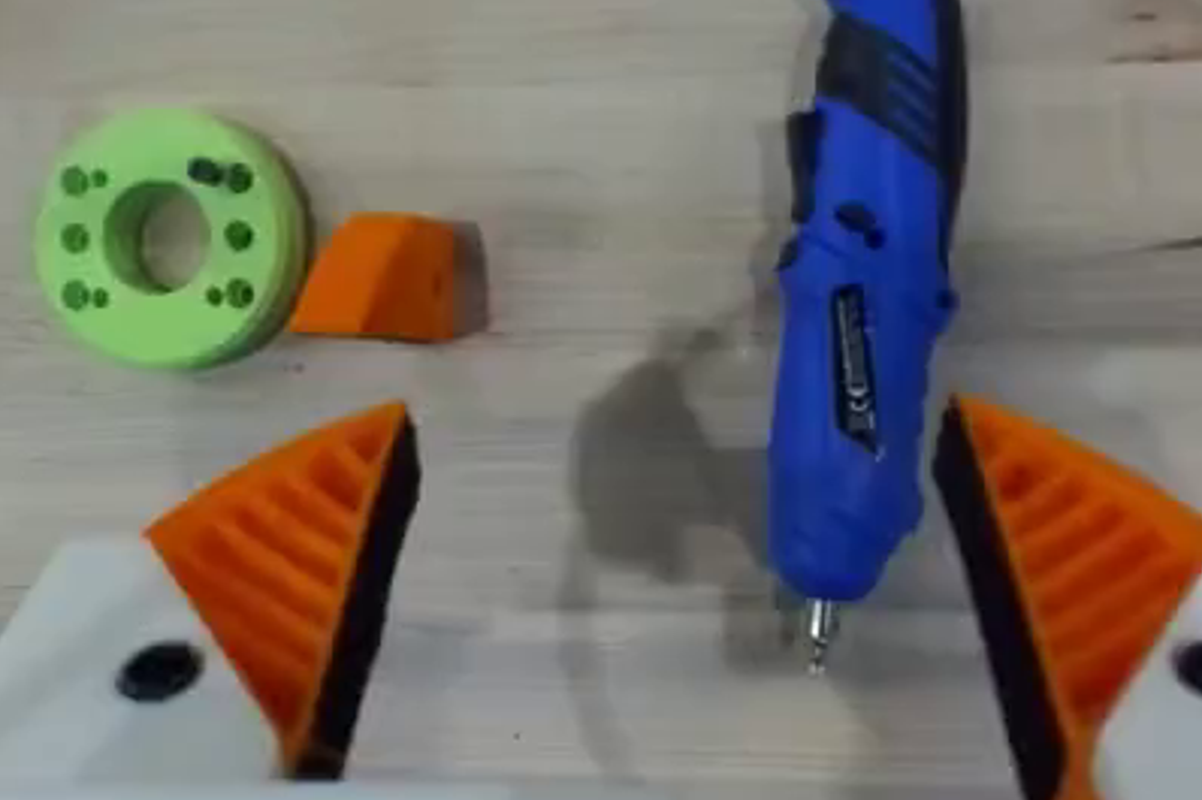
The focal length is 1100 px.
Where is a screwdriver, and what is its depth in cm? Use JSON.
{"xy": [877, 140], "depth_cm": 33.0}
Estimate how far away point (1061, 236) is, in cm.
36.2
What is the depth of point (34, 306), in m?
0.394
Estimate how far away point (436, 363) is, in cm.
38.1
